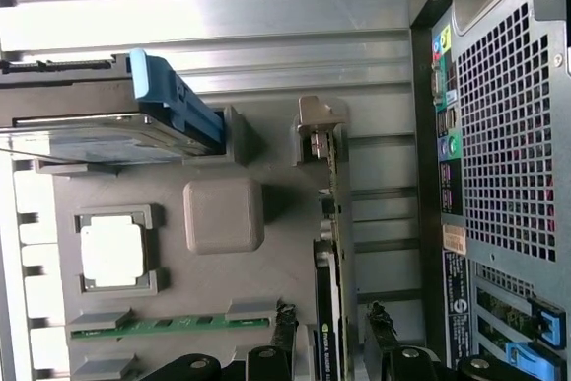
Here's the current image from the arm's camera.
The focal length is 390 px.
> camera to the graphics card at [332, 252] distance pls
21.9 centimeters
> Which is the more faraway one, the memory stick at [166, 325] or the square block at [225, 213]?
the memory stick
> Test: the square block at [225, 213] width greater than 2 centimeters? Return a boolean.
true
> Please give distance of the memory stick at [166, 325] from the square block at [225, 213].
16.6 centimeters
> I need to know which of the processor chip at [113, 256] and the hard drive at [99, 127] is farther from the camera.
the processor chip
